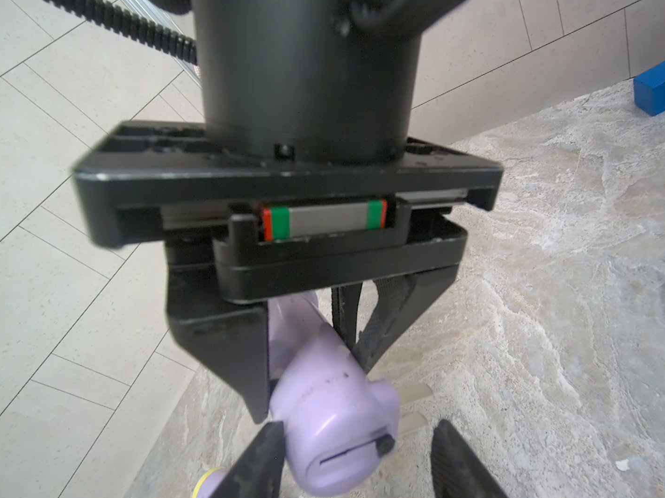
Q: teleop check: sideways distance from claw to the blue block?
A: right: 28.2cm
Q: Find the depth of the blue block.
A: roughly 29.2cm
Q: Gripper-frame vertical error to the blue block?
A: up: 8.8cm
